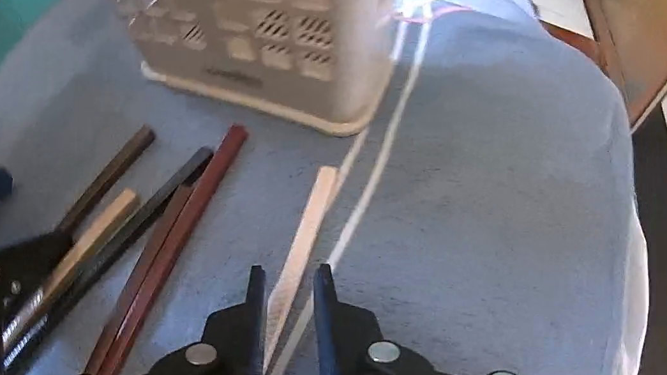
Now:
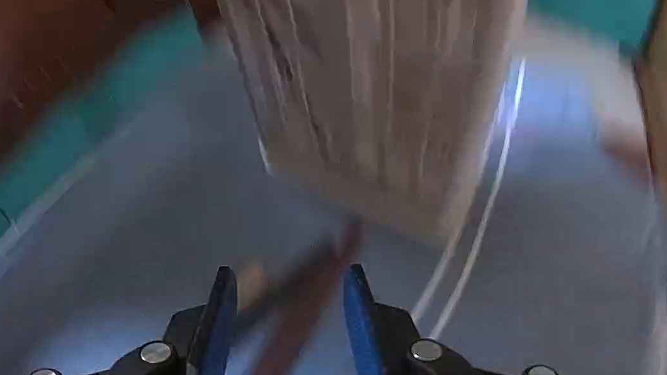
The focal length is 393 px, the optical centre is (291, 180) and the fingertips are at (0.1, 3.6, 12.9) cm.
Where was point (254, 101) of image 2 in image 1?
[124, 18]
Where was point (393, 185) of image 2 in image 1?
[274, 76]
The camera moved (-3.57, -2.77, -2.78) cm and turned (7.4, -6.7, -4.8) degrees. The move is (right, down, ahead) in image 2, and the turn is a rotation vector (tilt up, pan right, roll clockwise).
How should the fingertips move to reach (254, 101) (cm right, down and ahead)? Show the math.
Match in image 1: (124, 18)
Lens distortion: too large to triangulate
Depth ≈ 20.6 cm
Right of the camera = (x − centre x) × depth / focal length = (254 − 291) × 20.6 / 393 = -1.9 cm
Down from the camera = (y − centre y) × depth / focal length = (101 − 180) × 20.6 / 393 = -4.1 cm
Offset = (right, down, depth) − fingertips = (-1.9, -4.1, 20.6) − (0.1, 3.6, 12.9) = (-2.0, -7.7, 7.7) cm
Between the fingers? no
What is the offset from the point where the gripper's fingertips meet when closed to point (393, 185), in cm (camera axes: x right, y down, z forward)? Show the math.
Match in image 1: (274, 76)
Lens distortion: small
Without the rotation = (274, 76) rotated by (-7.4, 6.7, 4.8) degrees = (326, 129)
Disparity in x = 326 − 393 = -67 px
Pixels from centre = 326 − 291 = 35 px
Depth = (focal length × move right − pixels from centre × move ahead) / disparity = (393 × (-3.57) − 35 × (-2.78)) / (-67) = (-1403.01 − (-97.3)) / (-67) = -1305.71 / (-67) = 19.5 cm
Right of the camera ≈ 5.2 cm
Down from the camera ≈ 0.3 cm
Offset = (right, down, depth) − fingertips = (5.2, 0.3, 19.5) − (0.1, 3.6, 12.9) = (5.1, -3.3, 6.6) cm
Between the fingers? no
